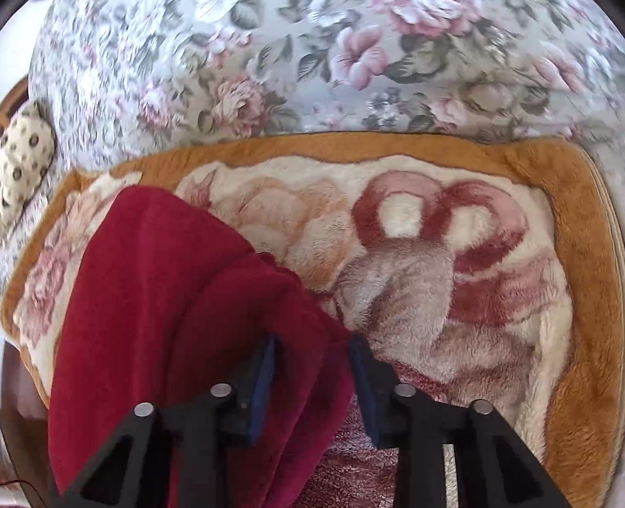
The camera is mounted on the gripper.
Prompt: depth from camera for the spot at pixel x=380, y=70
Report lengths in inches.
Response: ~7.8 inches

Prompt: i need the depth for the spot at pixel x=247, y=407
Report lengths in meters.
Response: ~0.064 meters

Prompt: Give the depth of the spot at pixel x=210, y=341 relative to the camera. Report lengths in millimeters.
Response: ~102 millimeters

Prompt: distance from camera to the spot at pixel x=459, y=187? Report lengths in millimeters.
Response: ~177 millimeters

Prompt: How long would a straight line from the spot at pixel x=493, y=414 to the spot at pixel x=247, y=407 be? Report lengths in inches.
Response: ~2.9 inches

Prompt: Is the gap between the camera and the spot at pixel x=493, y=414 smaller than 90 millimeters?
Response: yes

